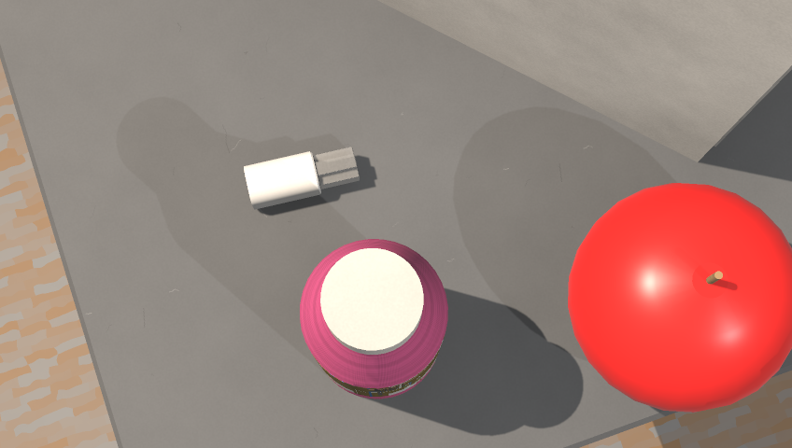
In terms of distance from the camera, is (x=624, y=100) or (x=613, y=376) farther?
(x=624, y=100)

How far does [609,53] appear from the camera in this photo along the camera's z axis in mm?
404

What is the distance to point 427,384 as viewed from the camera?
17.28 inches

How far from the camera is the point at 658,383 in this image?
1.261ft

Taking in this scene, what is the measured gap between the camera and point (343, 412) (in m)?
0.44

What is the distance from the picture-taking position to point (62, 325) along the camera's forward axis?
1.34m

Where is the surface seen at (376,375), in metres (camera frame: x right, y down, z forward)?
(-0.006, 0.046, 0.369)

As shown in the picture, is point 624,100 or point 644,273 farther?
point 624,100

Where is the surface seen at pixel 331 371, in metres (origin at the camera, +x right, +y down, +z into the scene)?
(-0.020, 0.046, 0.374)

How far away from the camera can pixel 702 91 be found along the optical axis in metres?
0.40

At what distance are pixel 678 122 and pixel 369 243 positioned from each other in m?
0.13

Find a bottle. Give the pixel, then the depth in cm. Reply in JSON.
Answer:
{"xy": [374, 317], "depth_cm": 34.9}

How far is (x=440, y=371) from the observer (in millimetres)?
440

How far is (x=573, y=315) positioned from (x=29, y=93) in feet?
0.73

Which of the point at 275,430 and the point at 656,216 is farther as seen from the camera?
the point at 275,430

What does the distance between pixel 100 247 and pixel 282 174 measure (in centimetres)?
7.4

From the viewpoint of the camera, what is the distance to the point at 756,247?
1.248 feet

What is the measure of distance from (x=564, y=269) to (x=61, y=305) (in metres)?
1.00
